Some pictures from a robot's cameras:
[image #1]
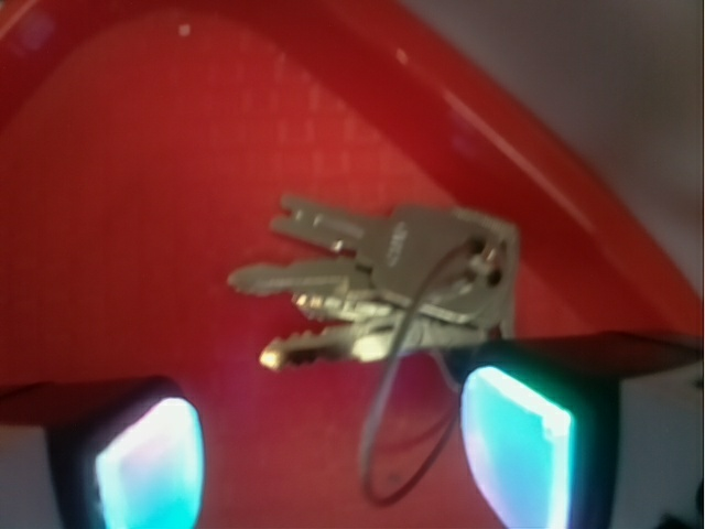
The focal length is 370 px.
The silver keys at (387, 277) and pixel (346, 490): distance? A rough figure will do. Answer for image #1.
5 cm.
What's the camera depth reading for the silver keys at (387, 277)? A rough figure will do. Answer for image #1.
8 cm.
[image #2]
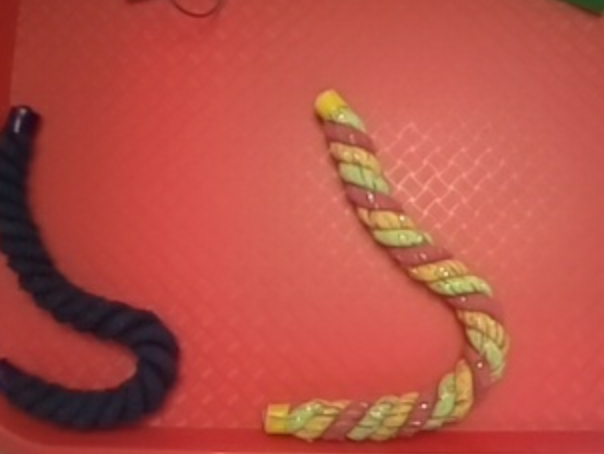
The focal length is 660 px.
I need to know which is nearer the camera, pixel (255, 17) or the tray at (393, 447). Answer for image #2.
The tray at (393, 447).
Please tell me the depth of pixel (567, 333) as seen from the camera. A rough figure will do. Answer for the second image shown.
28 cm.
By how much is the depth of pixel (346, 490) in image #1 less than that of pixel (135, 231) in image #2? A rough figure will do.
23 cm.
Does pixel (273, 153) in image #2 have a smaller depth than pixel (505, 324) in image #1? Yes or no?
No.
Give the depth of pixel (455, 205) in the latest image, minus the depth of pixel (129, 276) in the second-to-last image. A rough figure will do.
21 cm.
